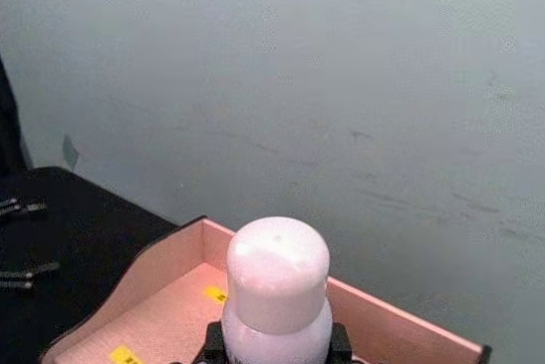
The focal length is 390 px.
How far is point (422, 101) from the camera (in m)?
0.345
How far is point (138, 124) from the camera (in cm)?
61.9
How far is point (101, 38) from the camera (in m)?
0.595
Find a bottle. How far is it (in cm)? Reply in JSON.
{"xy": [277, 312], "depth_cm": 11.8}
